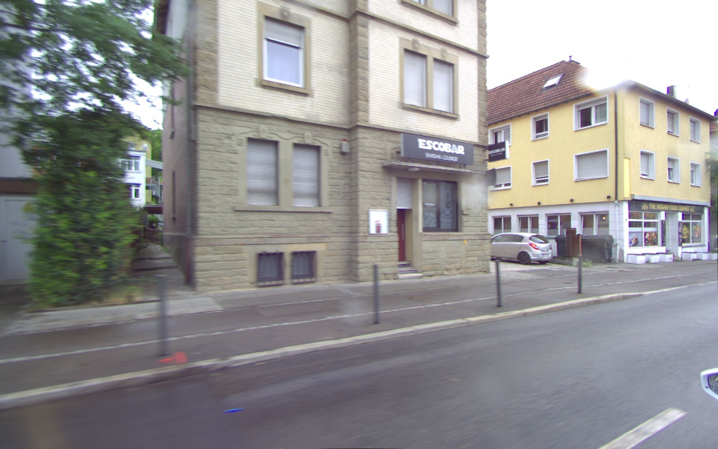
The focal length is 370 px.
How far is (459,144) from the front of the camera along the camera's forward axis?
12487mm

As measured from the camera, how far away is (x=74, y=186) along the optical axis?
771 cm

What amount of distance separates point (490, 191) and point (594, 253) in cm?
825

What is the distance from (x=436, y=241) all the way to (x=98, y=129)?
383 inches

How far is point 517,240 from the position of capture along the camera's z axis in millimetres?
17410

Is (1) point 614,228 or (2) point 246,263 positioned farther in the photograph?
(1) point 614,228

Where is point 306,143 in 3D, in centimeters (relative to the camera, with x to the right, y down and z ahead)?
(-160, -236, 1076)

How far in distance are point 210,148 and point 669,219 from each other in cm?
2724

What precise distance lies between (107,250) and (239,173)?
3.37 meters

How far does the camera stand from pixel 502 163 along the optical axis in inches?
1004

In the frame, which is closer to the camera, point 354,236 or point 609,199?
point 354,236

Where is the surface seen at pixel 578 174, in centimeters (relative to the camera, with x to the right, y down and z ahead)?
(1257, -294, 2136)

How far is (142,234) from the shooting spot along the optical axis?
21.1 meters

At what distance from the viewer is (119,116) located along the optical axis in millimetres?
8206

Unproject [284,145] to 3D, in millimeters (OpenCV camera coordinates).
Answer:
(-2155, -2173, 10246)

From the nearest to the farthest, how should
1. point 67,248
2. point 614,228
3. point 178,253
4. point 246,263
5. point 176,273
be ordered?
point 67,248 → point 246,263 → point 176,273 → point 178,253 → point 614,228

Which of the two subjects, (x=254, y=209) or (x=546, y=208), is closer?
(x=254, y=209)

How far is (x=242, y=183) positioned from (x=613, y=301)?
30.6 ft

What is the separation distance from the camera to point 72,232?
7320 millimetres

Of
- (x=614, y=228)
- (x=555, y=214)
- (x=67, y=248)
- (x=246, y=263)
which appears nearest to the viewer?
(x=67, y=248)

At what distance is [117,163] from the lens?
7935 millimetres

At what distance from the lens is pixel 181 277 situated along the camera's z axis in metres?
10.4

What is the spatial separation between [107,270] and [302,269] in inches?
183
